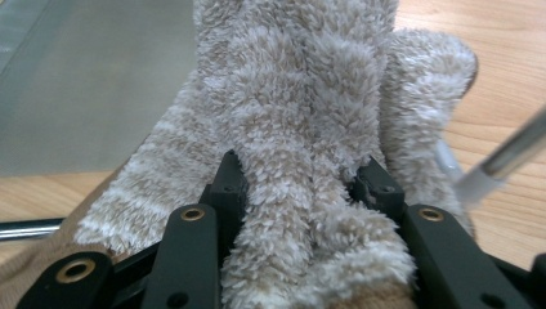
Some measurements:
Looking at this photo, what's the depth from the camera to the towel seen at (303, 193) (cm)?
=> 7.7 cm
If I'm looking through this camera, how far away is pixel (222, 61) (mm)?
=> 94 mm
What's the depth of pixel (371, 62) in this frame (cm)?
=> 8.3 cm
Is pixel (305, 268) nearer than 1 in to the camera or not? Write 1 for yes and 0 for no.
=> 0
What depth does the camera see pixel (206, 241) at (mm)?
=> 61 mm
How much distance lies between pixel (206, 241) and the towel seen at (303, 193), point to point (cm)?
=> 2.9 cm
